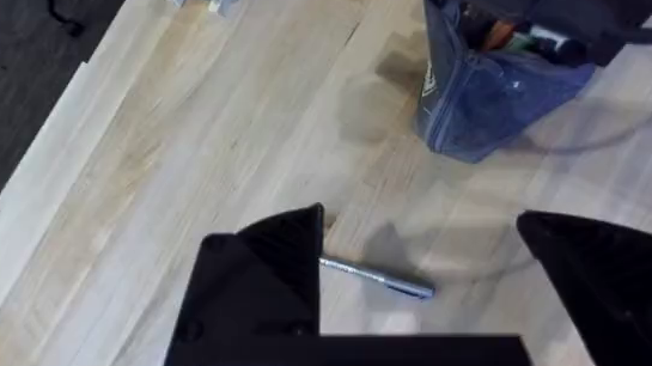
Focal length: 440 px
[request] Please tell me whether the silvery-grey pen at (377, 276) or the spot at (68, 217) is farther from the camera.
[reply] The spot at (68, 217).
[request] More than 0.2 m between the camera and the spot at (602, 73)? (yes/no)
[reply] Yes.
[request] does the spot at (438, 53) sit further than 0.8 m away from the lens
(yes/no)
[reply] No.
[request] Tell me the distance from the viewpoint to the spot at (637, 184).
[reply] About 0.364 m.
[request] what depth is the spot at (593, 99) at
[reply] About 0.385 m.
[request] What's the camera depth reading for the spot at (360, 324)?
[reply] About 0.409 m.
